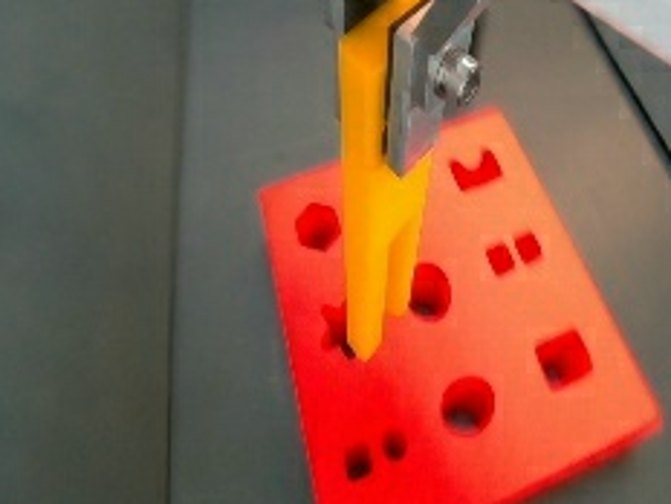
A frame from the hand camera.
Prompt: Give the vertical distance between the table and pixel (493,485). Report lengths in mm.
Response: About 49 millimetres.

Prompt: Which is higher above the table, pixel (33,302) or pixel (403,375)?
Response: Pixel (33,302).

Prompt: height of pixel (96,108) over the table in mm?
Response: About 69 millimetres.

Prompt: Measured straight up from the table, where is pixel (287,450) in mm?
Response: About 0 millimetres.

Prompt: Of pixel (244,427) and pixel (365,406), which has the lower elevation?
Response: Pixel (244,427).

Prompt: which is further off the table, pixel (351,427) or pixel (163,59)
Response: Pixel (351,427).

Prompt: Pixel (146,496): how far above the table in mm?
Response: About 17 millimetres.

